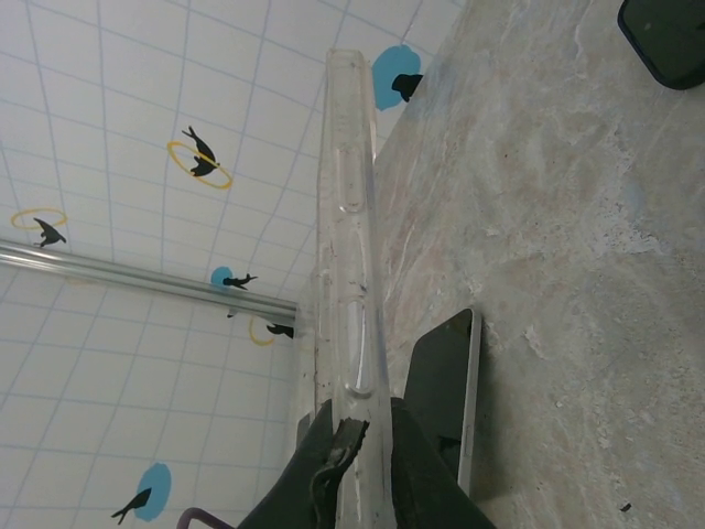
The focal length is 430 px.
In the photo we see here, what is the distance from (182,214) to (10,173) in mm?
258

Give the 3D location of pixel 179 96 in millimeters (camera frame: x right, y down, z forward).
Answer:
(-234, -222, 564)

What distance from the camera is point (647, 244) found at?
191 millimetres

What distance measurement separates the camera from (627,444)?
178 millimetres

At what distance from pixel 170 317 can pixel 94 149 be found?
0.361 metres

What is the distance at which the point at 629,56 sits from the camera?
225 mm

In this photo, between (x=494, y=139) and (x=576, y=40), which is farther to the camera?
(x=494, y=139)

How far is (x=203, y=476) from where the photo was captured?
2.394 ft

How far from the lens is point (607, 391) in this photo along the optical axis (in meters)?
0.192

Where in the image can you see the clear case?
(350, 220)

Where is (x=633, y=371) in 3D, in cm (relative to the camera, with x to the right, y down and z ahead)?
(11.9, 4.6, 18.3)

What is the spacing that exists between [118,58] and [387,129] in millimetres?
349

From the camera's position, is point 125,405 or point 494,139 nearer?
point 494,139

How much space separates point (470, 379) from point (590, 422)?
8.4 cm

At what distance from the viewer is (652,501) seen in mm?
164

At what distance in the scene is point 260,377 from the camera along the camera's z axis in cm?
86.8

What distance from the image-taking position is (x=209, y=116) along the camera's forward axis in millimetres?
587

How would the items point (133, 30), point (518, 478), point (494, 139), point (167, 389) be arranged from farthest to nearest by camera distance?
point (167, 389) → point (133, 30) → point (494, 139) → point (518, 478)
